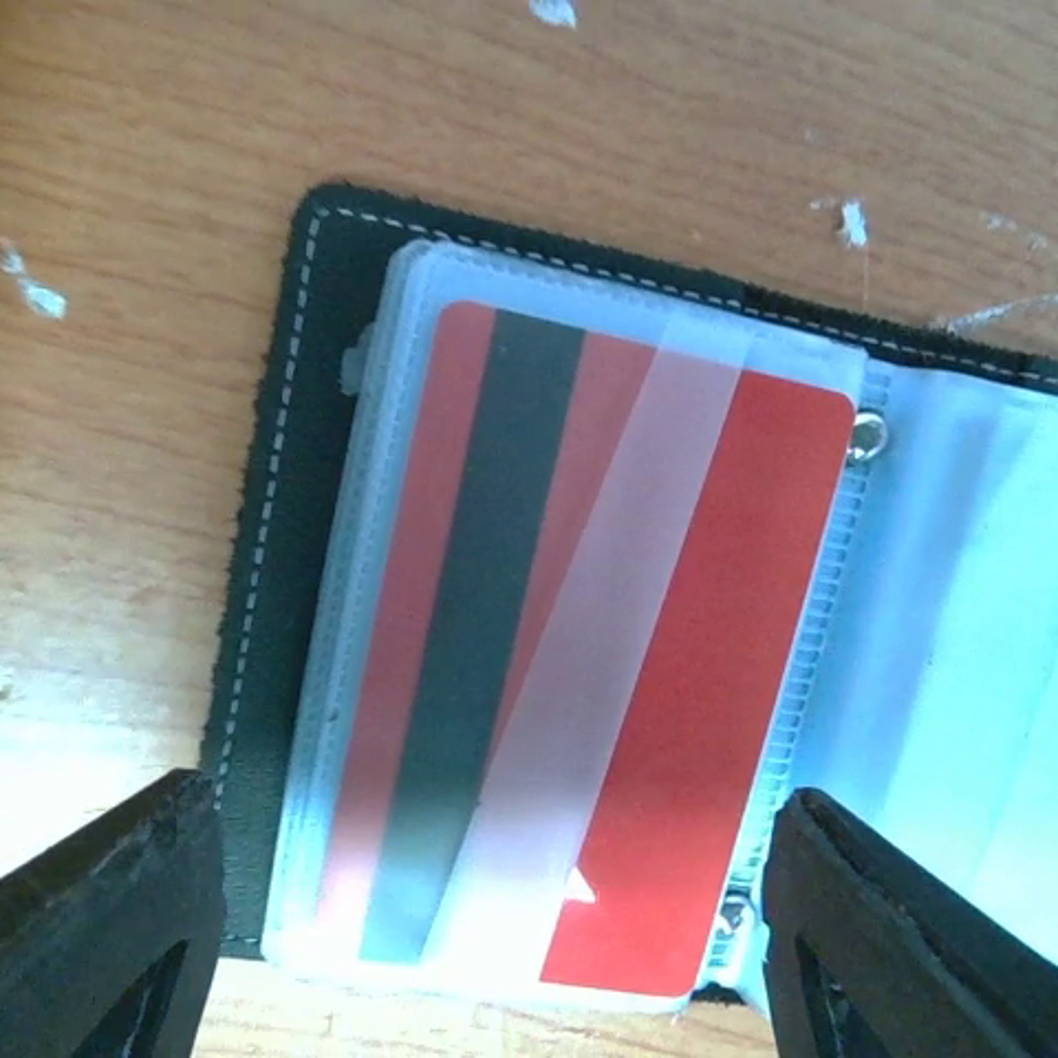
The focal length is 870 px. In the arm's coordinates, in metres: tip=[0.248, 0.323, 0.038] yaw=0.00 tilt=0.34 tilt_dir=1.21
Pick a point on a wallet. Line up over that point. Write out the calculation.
Wallet: at (629, 549)
Where the gripper would land: (492, 760)
Offset right in the image ≈ 0.017 m
Offset up in the image ≈ 0.026 m
Image right, in the arm's axes = (cos(yaw), sin(yaw)) = (cos(0.00), sin(0.00)) = (1.000, 0.000)
Image up, in the arm's axes = (-sin(yaw), cos(yaw)) = (0.000, 1.000)
Move = offset right × image right + offset up × image up = 0.017 × (1.000, 0.000) + 0.026 × (0.000, 1.000) = (0.017, 0.026) m
New position = tip + move = (0.248, 0.323) + (0.017, 0.026) = (0.265, 0.349) m
Distance to move = √(0.017² + 0.026²) = 0.031 m
Lined up before moving (within 0.02 m)? 0.031 ≥ 0.02, so no
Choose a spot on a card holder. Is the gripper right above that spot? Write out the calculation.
Card holder: at (986, 424)
Where the gripper would land: (492, 760)
Offset right in the image ≈ 0.066 m
Offset up in the image ≈ 0.041 m
Image right, in the arm's axes = (cos(yaw), sin(yaw)) = (cos(0.00), sin(0.00)) = (1.000, 0.000)
Image up, in the arm's axes = (-sin(yaw), cos(yaw)) = (0.000, 1.000)
Move = offset right × image right + offset up × image up = 0.066 × (1.000, 0.000) + 0.041 × (0.000, 1.000) = (0.066, 0.041) m
New position = tip + move = (0.248, 0.323) + (0.066, 0.041) = (0.314, 0.364) m
Distance to move = √(0.066² + 0.041²) = 0.078 m
Lined up (within 0.02 m)? 0.078 ≥ 0.02, so no
